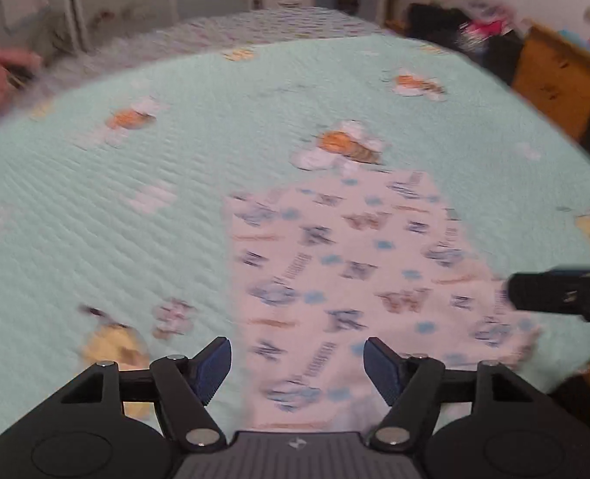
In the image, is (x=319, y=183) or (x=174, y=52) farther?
(x=174, y=52)

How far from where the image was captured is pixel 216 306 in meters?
0.244

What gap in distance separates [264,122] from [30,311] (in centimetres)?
38.5

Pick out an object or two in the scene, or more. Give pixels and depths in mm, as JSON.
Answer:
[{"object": "folded garment", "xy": [358, 274], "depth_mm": 254}, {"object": "mint quilted bedspread", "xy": [172, 214], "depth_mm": 317}, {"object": "stitched bee", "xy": [345, 147], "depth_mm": 400}]

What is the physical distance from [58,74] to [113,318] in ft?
4.083

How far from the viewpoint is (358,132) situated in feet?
1.406

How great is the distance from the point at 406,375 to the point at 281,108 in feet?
1.526

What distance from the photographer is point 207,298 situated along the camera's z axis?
0.248m

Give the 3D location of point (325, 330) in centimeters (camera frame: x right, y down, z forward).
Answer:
(2.1, 6.3, 22.0)

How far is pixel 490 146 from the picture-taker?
431mm

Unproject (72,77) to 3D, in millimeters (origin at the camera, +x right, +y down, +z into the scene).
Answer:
(-750, -572, 803)

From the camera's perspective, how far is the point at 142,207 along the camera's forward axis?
0.325 meters

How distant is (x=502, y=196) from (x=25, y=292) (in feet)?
1.849

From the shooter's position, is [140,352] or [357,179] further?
[357,179]

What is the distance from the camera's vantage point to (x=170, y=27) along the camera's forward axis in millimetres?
1133

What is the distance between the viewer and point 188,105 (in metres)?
0.505

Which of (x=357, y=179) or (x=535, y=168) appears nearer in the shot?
(x=357, y=179)

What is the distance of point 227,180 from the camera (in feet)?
1.152
